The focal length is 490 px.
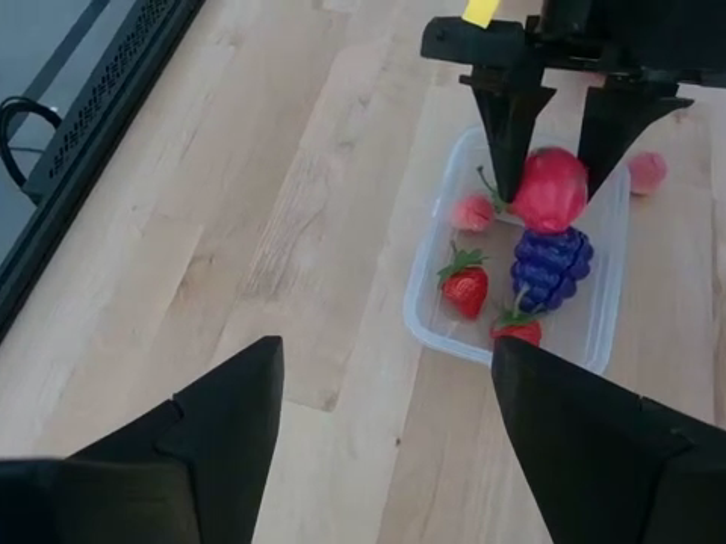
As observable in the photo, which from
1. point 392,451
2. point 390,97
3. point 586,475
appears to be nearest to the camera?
point 586,475

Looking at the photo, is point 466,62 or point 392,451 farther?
point 392,451

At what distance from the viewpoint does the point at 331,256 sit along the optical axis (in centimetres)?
37.6

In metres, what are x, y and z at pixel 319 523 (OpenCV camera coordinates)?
(-0.027, 0.155, 0.297)

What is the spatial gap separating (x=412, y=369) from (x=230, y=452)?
0.898 ft

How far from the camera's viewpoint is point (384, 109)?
1.433 feet

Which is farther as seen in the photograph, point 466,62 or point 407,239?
point 407,239

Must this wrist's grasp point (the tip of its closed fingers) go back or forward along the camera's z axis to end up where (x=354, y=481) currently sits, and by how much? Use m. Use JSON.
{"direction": "forward", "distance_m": 0.197}

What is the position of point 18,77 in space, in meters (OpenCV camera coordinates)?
(-1.216, -0.686, 1.679)

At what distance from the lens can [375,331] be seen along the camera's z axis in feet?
1.145

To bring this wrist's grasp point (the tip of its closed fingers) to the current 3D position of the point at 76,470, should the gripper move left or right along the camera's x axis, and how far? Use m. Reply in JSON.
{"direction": "left", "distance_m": 0.029}

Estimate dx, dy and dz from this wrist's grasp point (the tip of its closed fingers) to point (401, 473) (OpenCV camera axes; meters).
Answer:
(0.018, 0.107, 0.198)

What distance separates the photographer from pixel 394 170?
40.9cm

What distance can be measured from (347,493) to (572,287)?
0.639ft

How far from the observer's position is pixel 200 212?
0.397 metres

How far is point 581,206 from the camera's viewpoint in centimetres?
29.7

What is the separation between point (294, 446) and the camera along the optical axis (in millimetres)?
317

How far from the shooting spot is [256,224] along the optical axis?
1.281 feet

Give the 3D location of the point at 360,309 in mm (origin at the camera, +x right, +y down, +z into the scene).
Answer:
(-2, 27, 357)

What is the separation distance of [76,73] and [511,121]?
1881mm

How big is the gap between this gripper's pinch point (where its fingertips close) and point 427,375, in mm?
233

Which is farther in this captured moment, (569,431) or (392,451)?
(392,451)

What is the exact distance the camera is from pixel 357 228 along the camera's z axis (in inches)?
15.17

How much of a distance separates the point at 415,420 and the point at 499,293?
0.359 feet

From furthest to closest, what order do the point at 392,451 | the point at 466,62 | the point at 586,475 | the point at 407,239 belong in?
the point at 407,239 → the point at 392,451 → the point at 466,62 → the point at 586,475

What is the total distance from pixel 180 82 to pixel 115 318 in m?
0.237

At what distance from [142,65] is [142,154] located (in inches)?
3.74
